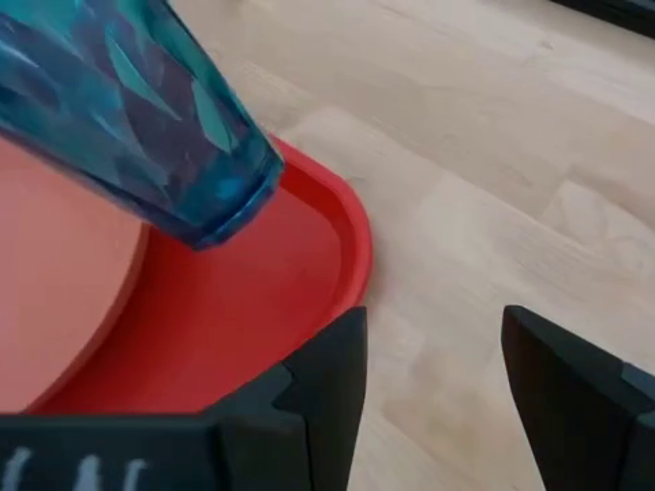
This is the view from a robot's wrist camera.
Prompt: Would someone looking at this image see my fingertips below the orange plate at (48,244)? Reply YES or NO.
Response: YES.

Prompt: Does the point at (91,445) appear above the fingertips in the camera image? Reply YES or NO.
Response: NO.

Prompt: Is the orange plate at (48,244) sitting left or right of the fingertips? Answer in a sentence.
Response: For alignment with the orange plate at (48,244), the direction of travel is left.

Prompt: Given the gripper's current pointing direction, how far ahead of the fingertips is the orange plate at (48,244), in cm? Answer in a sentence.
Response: To be level with the orange plate at (48,244), the gripper must still advance 17.3 cm.

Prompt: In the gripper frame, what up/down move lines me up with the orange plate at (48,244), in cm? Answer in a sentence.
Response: The TCP, moving up or down in the tool frame to center on the orange plate at (48,244), needs to go 4.3 cm down.

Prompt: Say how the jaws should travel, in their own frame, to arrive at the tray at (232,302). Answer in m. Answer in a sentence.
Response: The TCP reaches the tray at (232,302) after a tool-frame translation of 0.103 m left, 0.064 m down and 0.134 m forward.

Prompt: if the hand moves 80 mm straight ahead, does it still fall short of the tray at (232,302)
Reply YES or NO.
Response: YES

